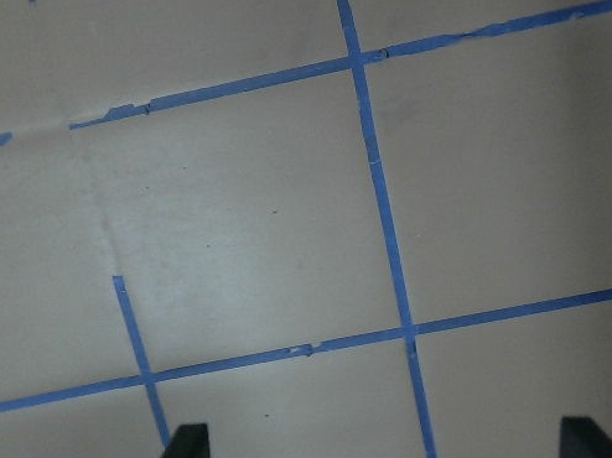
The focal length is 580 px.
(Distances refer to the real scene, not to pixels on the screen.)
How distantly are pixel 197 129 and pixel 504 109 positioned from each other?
0.843ft

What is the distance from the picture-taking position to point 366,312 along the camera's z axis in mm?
514

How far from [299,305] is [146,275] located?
13.9 centimetres

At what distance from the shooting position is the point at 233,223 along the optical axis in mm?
508

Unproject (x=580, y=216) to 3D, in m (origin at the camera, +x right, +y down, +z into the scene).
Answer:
(0.233, -0.011, 0.478)

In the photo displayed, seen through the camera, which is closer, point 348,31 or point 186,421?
point 348,31

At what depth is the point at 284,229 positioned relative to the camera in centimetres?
50.5

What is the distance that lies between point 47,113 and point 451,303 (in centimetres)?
38.6

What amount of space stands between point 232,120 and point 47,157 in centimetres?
16.6

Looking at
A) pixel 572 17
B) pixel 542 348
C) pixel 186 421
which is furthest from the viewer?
pixel 186 421

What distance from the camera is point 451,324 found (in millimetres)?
509

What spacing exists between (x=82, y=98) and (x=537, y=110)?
380 millimetres

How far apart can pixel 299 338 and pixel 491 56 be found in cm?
29.4

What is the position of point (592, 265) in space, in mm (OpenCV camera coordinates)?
(248, 32, 486)

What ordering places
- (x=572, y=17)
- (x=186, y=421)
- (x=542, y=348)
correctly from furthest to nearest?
(x=186, y=421), (x=542, y=348), (x=572, y=17)

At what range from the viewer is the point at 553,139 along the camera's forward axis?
1.531ft

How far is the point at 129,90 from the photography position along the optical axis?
0.493 meters

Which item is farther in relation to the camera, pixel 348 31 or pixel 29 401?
pixel 29 401

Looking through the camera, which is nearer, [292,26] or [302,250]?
[292,26]

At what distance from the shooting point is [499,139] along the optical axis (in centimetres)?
47.1

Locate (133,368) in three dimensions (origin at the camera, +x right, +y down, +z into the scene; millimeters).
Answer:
(-160, 130, 547)

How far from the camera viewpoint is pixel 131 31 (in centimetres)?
48.2

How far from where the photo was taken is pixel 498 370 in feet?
1.685
